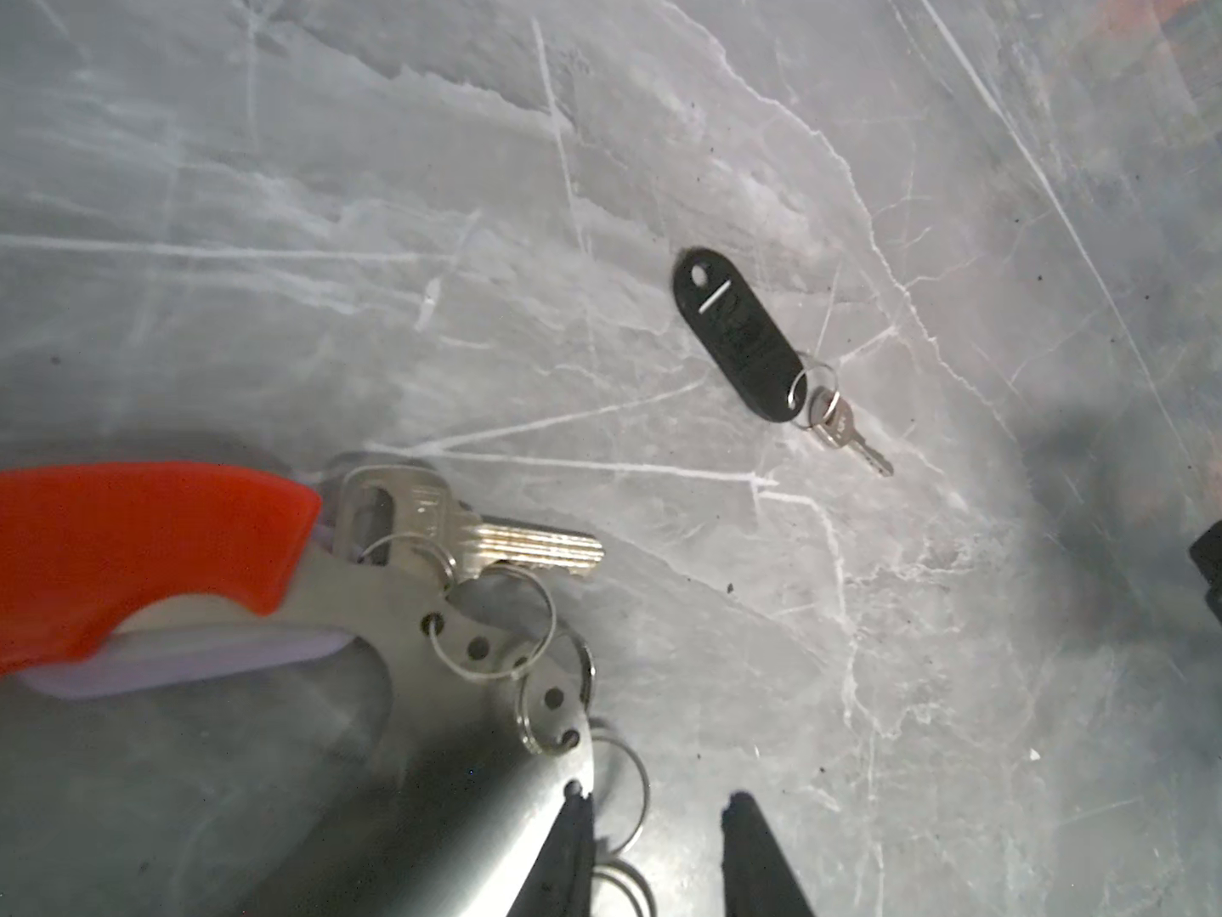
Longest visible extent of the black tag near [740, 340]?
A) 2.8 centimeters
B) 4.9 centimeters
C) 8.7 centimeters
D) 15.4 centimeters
B
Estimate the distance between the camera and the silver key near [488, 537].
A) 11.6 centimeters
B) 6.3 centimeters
A
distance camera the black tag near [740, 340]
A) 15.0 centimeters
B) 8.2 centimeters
A
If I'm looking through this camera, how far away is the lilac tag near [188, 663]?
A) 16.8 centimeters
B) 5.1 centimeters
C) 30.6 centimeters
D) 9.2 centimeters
D
